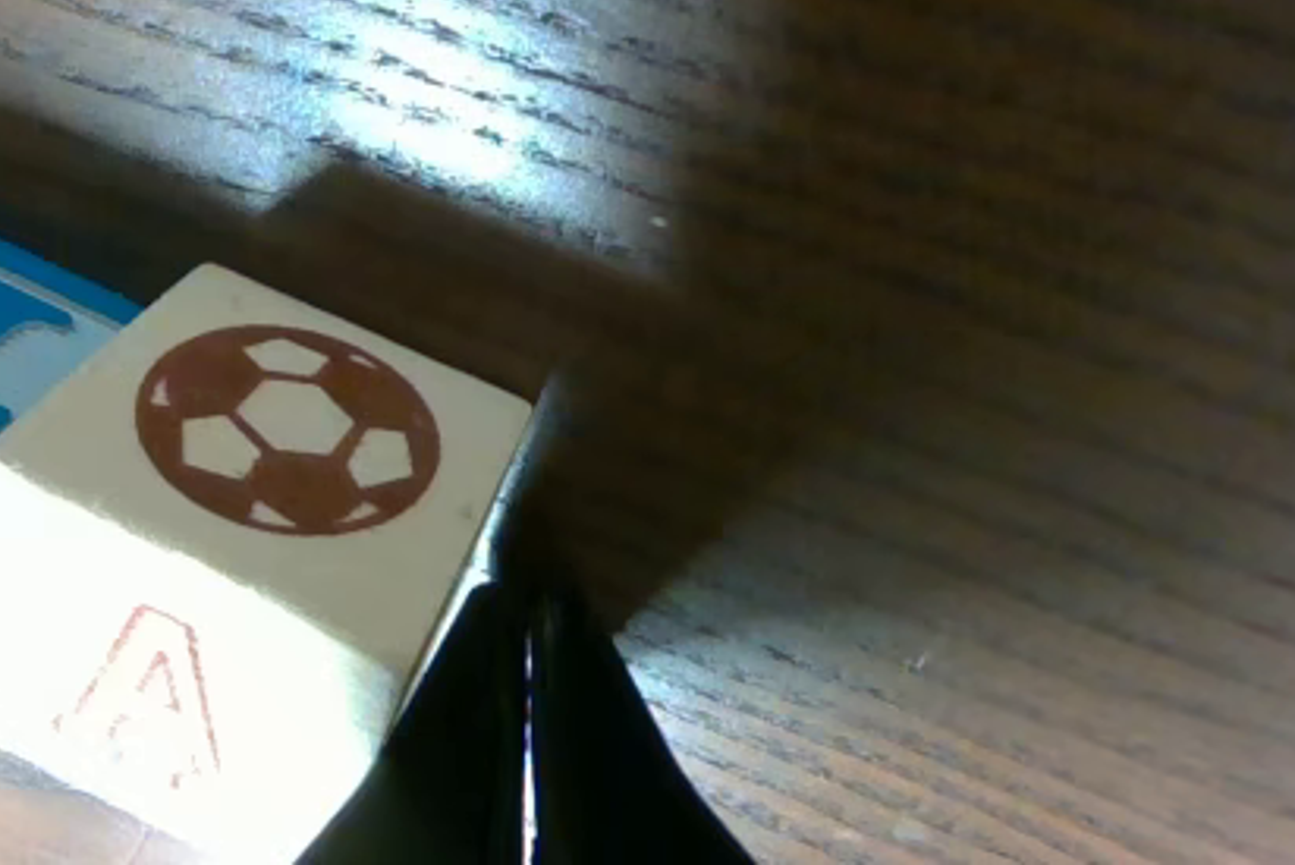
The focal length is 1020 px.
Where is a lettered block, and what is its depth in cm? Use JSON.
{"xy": [231, 501], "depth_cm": 6.8}
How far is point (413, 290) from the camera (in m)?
0.08
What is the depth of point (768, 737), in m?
0.10
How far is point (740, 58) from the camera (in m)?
0.07
